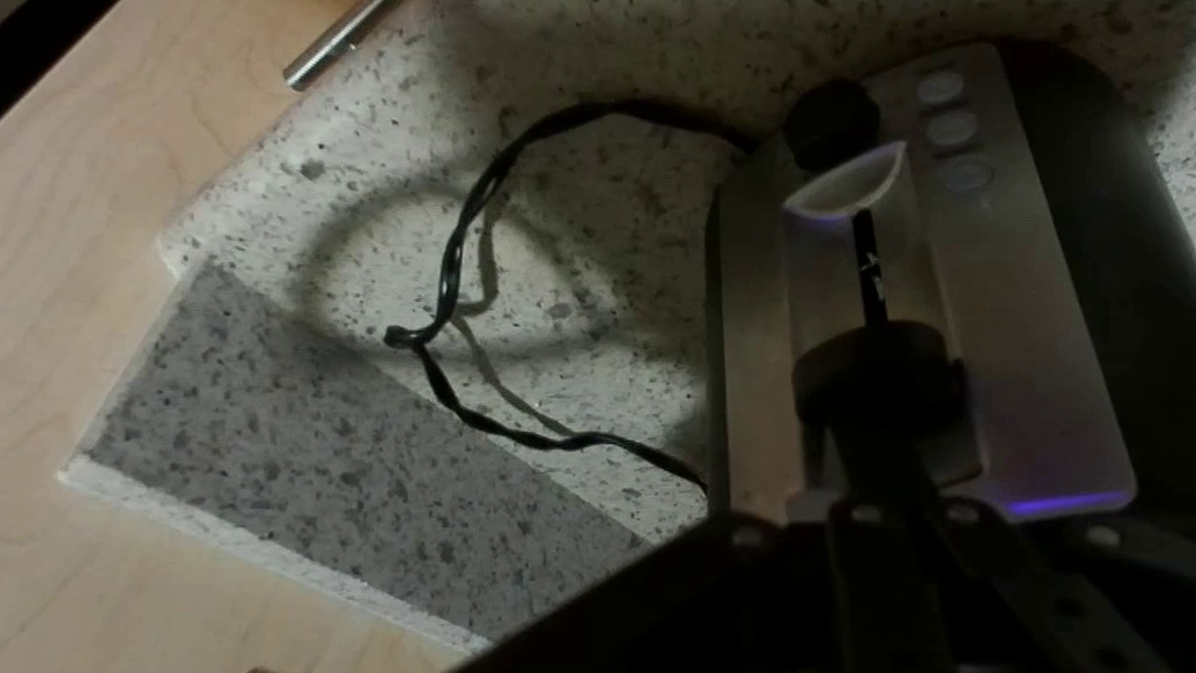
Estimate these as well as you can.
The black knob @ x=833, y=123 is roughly 2.8cm across.
